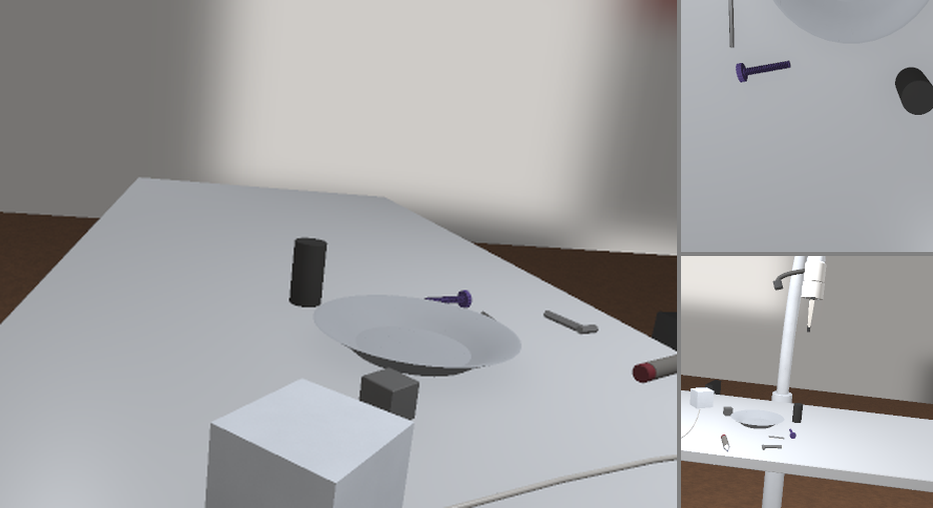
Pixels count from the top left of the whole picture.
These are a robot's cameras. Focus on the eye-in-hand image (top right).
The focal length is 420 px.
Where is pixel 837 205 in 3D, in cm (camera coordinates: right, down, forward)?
(3.6, 9.3, 48.3)

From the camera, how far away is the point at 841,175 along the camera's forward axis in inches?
18.50

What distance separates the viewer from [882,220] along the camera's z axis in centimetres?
48.3

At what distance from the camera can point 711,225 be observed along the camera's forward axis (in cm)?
50.9

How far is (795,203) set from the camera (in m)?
0.488

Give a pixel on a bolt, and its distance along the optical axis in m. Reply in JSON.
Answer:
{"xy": [757, 70], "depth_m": 0.429}

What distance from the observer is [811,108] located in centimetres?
44.9

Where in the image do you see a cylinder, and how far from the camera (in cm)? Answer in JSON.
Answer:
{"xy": [915, 91], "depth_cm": 36.6}

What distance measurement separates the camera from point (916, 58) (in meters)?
0.419

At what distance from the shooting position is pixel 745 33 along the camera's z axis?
43.2 centimetres

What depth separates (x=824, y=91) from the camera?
0.441 metres
